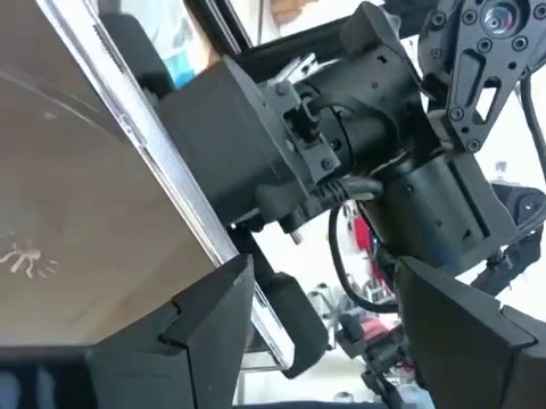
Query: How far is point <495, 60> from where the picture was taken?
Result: 16.9 centimeters
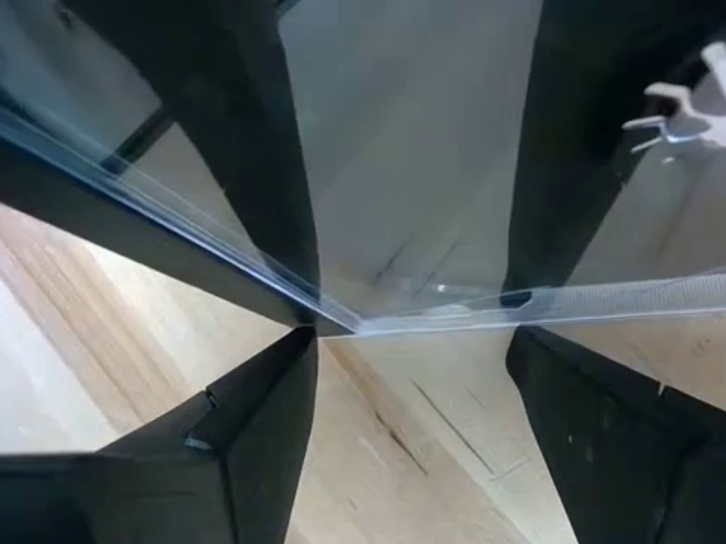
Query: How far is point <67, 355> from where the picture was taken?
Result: 14.2 centimeters
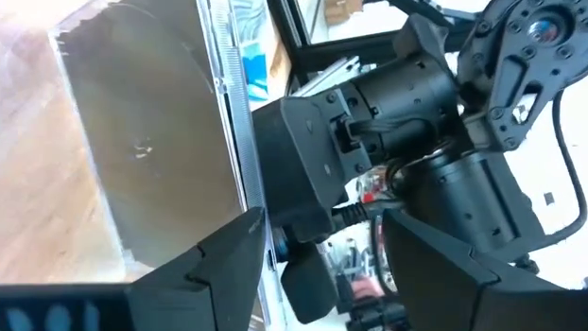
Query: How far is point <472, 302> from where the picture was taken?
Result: 5.9 centimeters
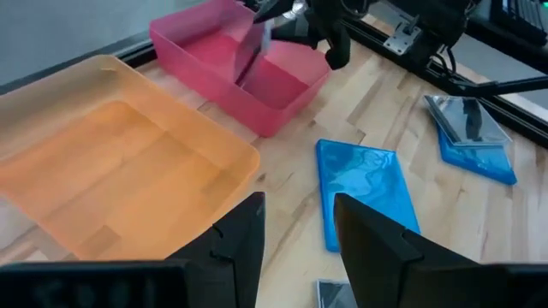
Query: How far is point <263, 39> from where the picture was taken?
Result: 39.2 centimeters
